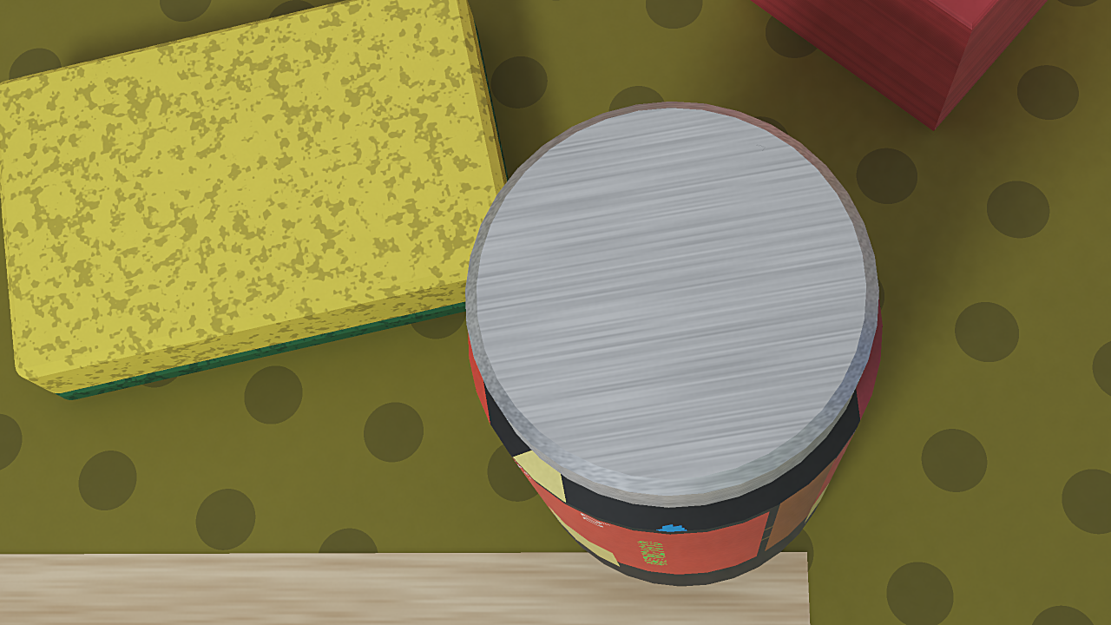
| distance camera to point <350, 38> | 31.9 centimeters |
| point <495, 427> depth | 21.8 centimeters |
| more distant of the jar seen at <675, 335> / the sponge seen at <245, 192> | the sponge |
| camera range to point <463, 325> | 32.2 centimeters |
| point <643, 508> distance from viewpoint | 20.9 centimeters |
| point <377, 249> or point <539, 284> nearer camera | point <539, 284> |
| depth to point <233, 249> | 30.7 centimeters |
